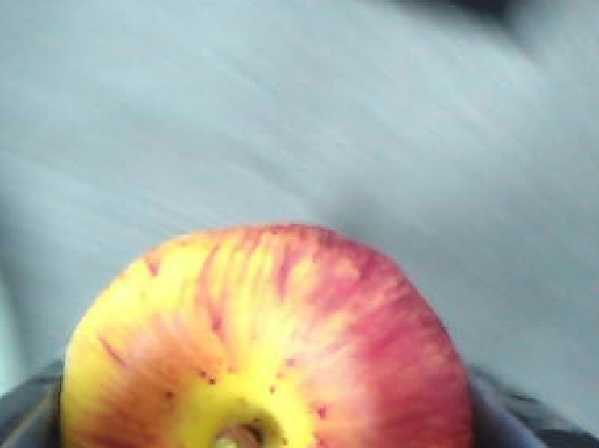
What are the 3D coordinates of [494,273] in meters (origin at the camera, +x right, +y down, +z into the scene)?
(0.058, 0.015, 0.219)

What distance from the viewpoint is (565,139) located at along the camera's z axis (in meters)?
0.23

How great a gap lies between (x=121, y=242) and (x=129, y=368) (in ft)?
0.43

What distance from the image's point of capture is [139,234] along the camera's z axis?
9.03 inches

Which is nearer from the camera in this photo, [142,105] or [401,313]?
[401,313]

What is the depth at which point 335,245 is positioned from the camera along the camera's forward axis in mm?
111

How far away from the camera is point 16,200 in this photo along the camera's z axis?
0.23 metres

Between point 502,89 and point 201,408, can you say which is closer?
point 201,408

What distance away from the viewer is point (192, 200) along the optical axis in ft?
0.76

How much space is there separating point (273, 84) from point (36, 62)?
3.22 inches

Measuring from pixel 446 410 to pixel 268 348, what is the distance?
27 mm

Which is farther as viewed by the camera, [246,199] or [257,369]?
[246,199]

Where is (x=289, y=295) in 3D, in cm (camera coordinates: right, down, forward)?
(-0.1, 1.0, 10.5)

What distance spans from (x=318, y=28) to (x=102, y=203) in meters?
0.09

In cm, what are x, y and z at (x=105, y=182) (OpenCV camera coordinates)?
(-6.3, -1.3, 23.4)

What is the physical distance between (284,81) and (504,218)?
0.08 metres

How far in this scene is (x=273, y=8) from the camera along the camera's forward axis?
0.801 feet

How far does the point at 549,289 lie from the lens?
0.22 m

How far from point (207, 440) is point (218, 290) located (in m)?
0.02

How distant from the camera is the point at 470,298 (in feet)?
0.71

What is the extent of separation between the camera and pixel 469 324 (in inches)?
8.50
